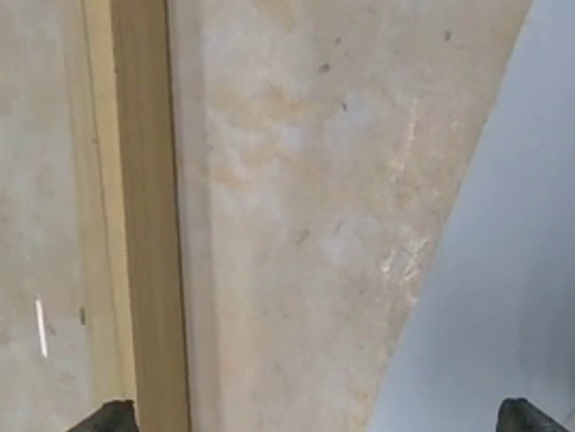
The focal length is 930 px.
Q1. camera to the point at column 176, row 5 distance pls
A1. about 201mm

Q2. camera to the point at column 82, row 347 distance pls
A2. about 235mm

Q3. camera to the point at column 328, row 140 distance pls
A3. about 180mm

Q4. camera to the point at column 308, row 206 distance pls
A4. about 185mm

